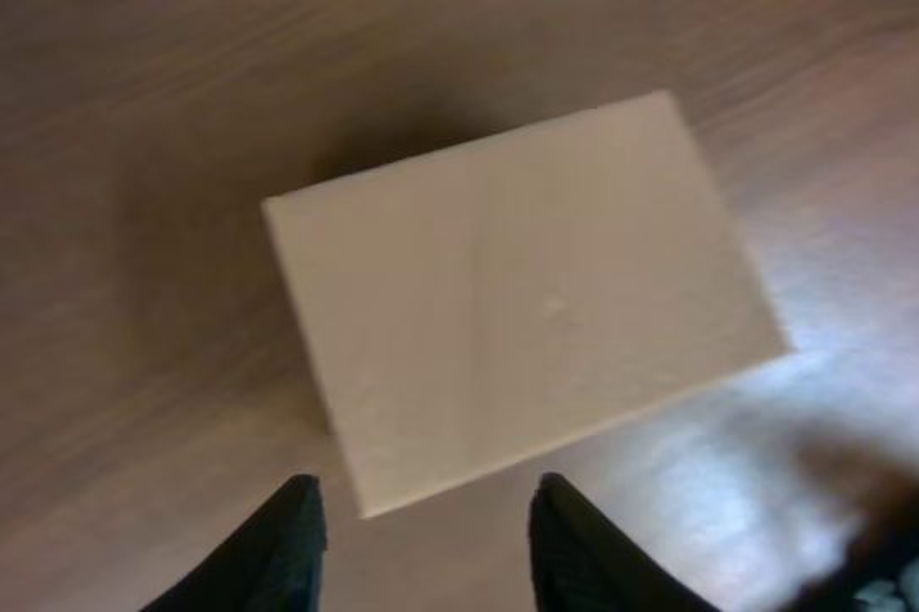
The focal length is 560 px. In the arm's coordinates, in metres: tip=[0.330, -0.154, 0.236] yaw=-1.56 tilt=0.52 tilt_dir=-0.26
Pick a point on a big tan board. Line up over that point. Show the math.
Big tan board: at (526, 291)
Going straight down, the gripper lands at: (386, 405)
Offset right in the image ≈ 0.059 m
Offset up in the image ≈ 0.046 m
Image right, in the arm's axes = (cos(yaw), sin(yaw)) = (cos(-1.56), sin(-1.56)) = (0.011, -1.000)
Image up, in the arm's axes = (-sin(yaw), cos(yaw)) = (1.000, 0.011)
Move = offset right × image right + offset up × image up = 0.059 × (0.011, -1.000) + 0.046 × (1.000, 0.011) = (0.047, -0.058) m
Goal = tip + move = (0.330, -0.154) + (0.047, -0.058) = (0.377, -0.212) m
Distance to move = √(0.047² + (-0.058)²) = 0.075 m
Already lined up (within 0.02 m)? 0.075 ≥ 0.02, so no
